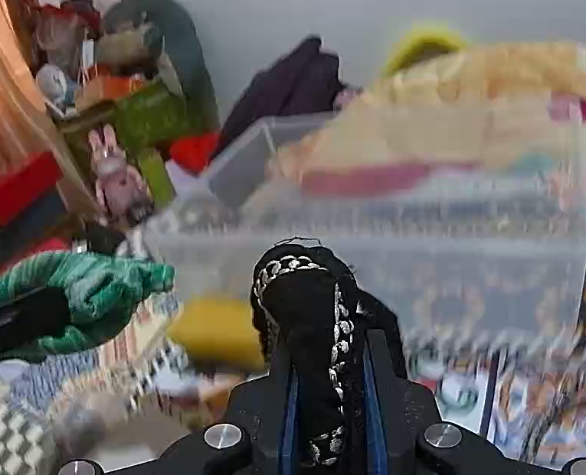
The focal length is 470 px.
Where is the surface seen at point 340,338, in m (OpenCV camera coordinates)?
(0.011, 0.024, 0.109)

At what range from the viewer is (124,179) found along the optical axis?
1174 mm

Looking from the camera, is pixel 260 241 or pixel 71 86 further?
pixel 71 86

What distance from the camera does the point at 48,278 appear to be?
0.178 meters

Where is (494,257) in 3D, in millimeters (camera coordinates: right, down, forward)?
(85, 9, 188)

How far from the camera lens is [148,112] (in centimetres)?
166.4

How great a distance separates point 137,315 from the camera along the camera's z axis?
0.362 meters

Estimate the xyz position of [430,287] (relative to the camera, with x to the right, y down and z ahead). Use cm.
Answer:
(6.4, 2.4, 21.7)

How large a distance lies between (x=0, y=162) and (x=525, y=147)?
189.1cm

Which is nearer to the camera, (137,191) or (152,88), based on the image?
(137,191)

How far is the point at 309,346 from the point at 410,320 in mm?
147

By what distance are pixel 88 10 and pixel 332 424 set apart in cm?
216.4

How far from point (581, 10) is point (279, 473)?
64.67 inches

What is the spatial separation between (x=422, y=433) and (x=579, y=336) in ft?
0.615

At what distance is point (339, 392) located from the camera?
10.1 cm

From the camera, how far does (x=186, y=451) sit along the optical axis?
72mm

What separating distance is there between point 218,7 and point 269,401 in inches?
73.97

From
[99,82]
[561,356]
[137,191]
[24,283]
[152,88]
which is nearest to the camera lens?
[24,283]

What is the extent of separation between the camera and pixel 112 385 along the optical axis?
0.301 metres

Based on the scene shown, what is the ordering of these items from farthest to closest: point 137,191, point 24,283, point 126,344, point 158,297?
point 137,191 → point 158,297 → point 126,344 → point 24,283

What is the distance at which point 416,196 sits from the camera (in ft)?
1.188

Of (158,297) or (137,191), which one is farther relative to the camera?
(137,191)

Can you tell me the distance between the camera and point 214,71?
1.871m
